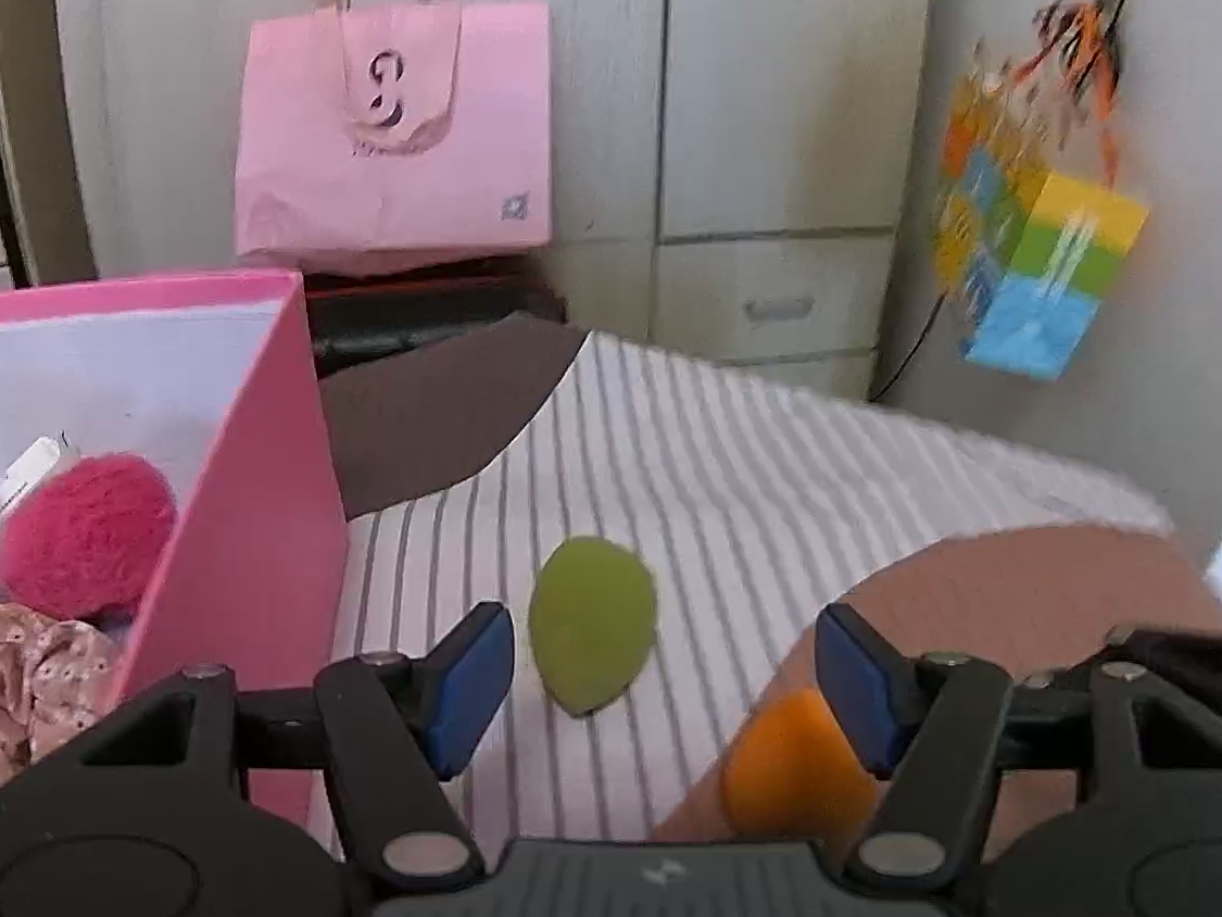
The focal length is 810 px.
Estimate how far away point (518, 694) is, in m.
0.240
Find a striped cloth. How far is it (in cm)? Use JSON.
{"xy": [760, 498], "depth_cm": 33.7}
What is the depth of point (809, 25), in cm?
87.3
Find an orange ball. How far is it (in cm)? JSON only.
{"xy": [791, 773], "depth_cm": 18.2}
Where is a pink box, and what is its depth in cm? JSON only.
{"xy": [181, 369], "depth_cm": 23.8}
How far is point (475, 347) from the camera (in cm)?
45.0
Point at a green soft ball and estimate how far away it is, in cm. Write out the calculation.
Pixel: (592, 611)
Endpoints: (591, 537), (591, 713)
Span in pixels = 713 − 537 = 176 px
True span ≈ 5.3 cm
Depth = focal length × true span ÷ span in pixels = 810 × 5.3 ÷ 176 = 24.4 cm
